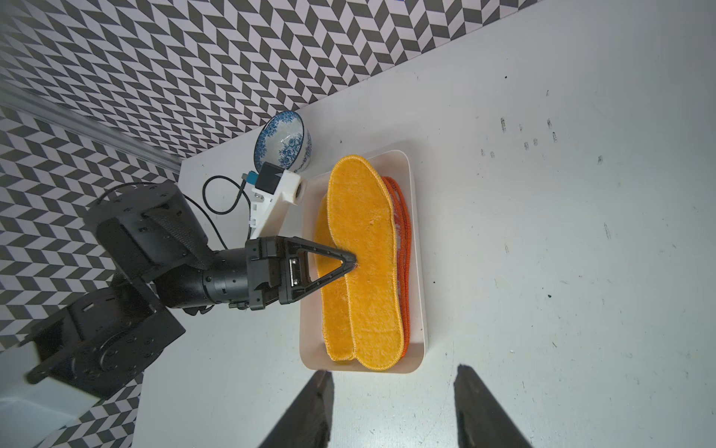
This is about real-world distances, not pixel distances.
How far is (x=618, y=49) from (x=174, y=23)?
2.006 feet

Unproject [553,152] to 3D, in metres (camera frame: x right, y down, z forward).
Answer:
(0.213, -0.091, 0.298)

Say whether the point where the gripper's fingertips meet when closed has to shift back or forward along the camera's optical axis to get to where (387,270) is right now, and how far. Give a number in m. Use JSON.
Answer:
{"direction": "forward", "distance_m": 0.212}

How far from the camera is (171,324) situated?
0.25 m

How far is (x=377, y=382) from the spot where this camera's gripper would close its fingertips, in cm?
26.9

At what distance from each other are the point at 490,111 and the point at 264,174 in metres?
0.31

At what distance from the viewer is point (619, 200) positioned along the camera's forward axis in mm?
262

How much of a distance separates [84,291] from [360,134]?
0.67 m

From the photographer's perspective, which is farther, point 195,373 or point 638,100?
point 195,373

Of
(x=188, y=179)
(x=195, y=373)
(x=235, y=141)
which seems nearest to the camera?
(x=195, y=373)

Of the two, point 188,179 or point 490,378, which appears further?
point 188,179

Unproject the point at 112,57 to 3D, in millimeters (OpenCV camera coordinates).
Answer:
(-458, -285, 436)

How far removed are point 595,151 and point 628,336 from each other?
0.600ft

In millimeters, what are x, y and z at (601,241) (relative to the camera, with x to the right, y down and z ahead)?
(235, 7, 261)

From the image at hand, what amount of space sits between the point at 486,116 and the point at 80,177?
835mm

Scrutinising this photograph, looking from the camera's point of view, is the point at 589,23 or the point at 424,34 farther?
the point at 424,34

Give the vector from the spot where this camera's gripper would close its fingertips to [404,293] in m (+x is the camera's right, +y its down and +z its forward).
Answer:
(0.037, 0.021, 0.224)

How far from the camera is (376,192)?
12.02 inches

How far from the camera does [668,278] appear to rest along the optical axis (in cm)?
23.3

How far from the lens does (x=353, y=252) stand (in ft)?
1.04

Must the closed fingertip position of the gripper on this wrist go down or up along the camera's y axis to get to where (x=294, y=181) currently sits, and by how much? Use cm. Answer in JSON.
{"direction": "up", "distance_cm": 10.7}

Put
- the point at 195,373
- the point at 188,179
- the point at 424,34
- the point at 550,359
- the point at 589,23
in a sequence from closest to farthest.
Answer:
the point at 550,359, the point at 589,23, the point at 424,34, the point at 195,373, the point at 188,179

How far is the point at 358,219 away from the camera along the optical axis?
0.32m

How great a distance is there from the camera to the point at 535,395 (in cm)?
25.7

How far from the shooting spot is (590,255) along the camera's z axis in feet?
0.86

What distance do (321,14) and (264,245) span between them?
13.40 inches

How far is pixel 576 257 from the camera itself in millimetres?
267
